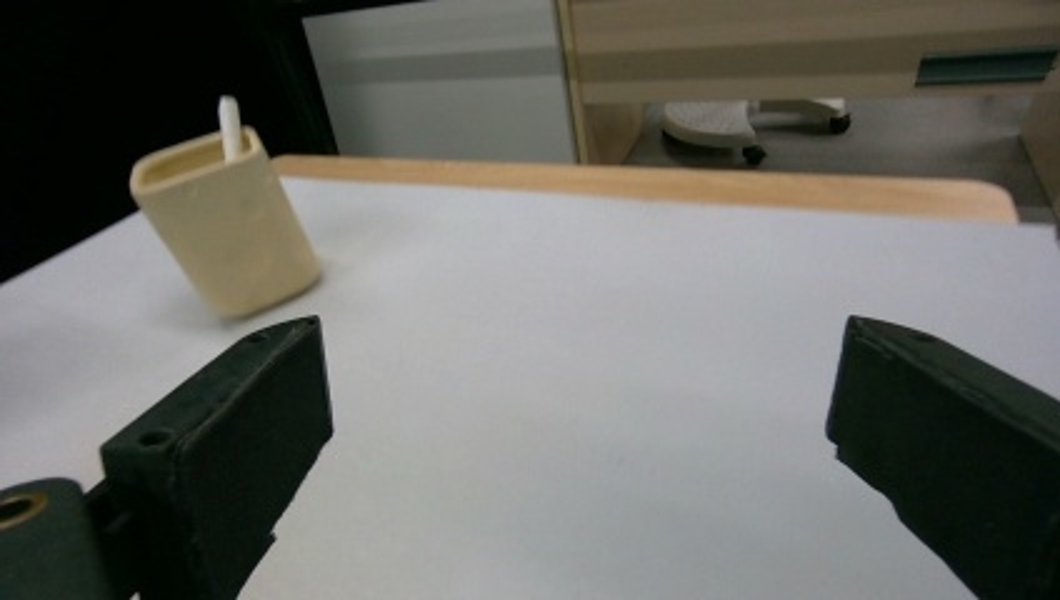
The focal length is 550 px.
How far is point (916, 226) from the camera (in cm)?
34.0
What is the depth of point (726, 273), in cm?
33.7
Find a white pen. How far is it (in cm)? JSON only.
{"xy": [231, 108], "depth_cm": 38.5}
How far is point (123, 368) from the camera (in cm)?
37.5
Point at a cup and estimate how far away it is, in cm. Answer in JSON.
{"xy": [216, 206], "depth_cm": 34.3}
